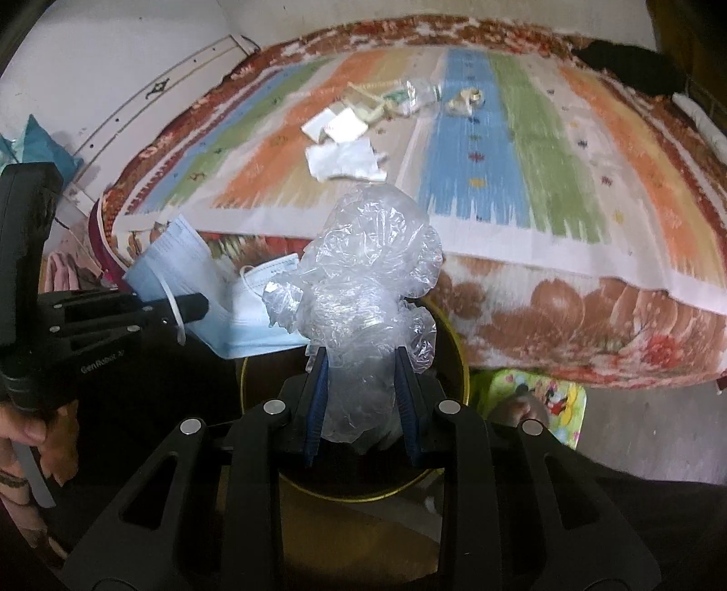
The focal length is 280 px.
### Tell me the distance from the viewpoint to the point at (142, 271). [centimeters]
Roughly 13 cm

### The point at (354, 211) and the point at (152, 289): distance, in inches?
Roughly 5 in

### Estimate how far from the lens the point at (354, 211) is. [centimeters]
Roughly 12 cm

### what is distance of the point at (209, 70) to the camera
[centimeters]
Roughly 89 cm

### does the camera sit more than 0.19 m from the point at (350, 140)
Yes

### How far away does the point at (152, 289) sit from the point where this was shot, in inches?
Roughly 5 in

